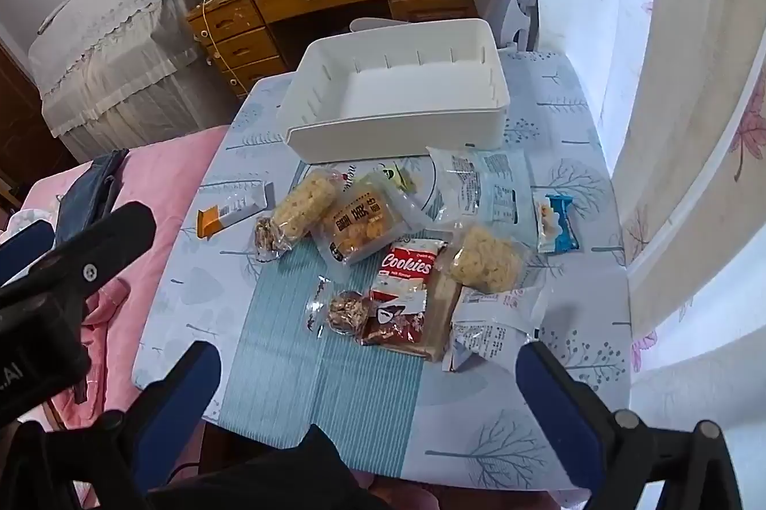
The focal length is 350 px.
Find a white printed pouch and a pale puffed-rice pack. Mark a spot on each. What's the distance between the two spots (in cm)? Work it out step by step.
White printed pouch: pixel (488, 325), depth ≈ 28.3 cm
Pale puffed-rice pack: pixel (486, 263), depth ≈ 33.3 cm
Offset in the image plane ≈ 5.3 cm
Depth offset = 33.3 - 28.3 = 5.0 cm
Total distance = √(offset in the image plane² + depth offset²) = √(5.3² + 5.0²) = 7.3 cm
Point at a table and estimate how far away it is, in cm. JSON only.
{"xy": [483, 454], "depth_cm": 28.0}
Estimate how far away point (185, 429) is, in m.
0.08
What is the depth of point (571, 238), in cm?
34.0
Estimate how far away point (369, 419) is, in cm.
32.5
